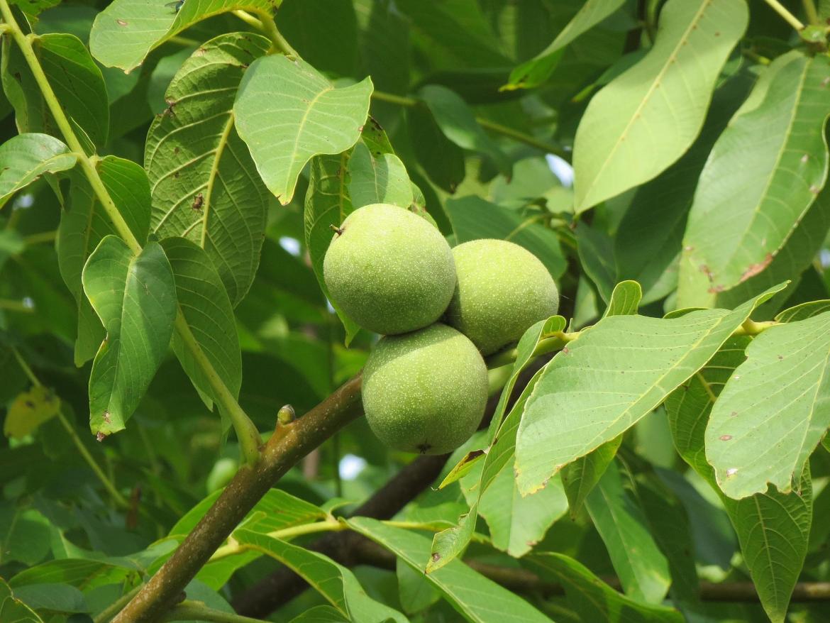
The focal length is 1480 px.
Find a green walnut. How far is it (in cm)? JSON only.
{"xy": [389, 270], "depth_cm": 49.7}
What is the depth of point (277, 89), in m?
0.523
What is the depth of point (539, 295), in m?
0.526
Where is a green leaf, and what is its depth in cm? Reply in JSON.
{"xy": [209, 163], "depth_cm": 56.5}
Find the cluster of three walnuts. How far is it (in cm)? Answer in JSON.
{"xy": [410, 311], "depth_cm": 50.5}
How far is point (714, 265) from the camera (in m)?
0.583
